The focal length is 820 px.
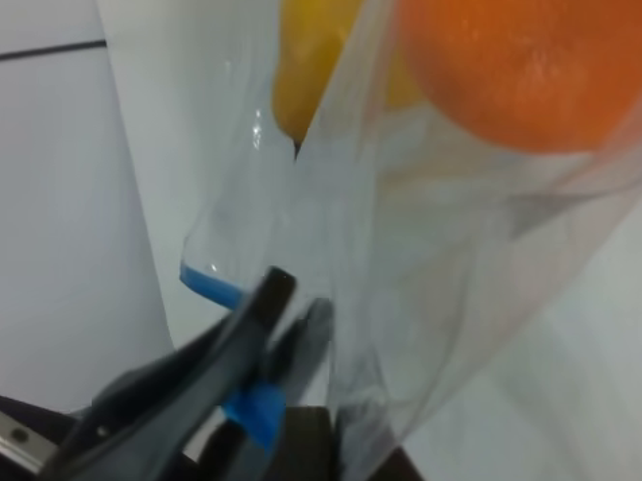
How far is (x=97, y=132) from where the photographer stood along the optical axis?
86.3 cm

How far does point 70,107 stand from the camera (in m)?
0.845

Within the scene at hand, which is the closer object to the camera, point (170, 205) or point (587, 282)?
point (587, 282)

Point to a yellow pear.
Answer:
(329, 24)

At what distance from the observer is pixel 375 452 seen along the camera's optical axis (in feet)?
0.332

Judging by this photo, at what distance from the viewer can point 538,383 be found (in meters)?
0.333

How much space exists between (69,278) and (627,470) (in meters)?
0.698

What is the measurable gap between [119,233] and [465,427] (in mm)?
594

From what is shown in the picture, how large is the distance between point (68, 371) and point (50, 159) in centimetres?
24.2

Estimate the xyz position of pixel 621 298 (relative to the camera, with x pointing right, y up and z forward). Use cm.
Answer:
(10.7, -2.1, 29.7)

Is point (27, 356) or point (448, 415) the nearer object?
point (448, 415)

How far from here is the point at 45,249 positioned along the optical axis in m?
0.872

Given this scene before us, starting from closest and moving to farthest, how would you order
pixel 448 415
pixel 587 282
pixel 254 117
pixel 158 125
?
pixel 587 282, pixel 448 415, pixel 254 117, pixel 158 125

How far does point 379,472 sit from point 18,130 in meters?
0.806

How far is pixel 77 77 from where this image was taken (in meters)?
0.840

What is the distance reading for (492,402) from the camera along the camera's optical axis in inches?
14.29

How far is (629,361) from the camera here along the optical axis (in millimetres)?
302

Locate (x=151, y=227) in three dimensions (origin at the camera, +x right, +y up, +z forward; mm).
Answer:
(-178, 14, 860)
